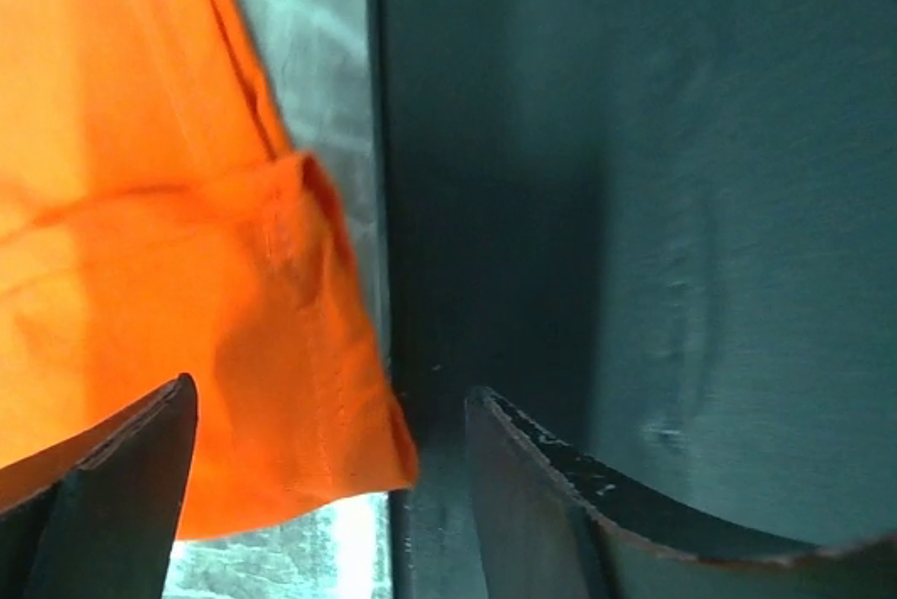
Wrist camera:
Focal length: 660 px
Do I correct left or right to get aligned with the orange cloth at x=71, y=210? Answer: Left.
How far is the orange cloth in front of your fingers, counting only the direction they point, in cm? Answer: ~4.6 cm.
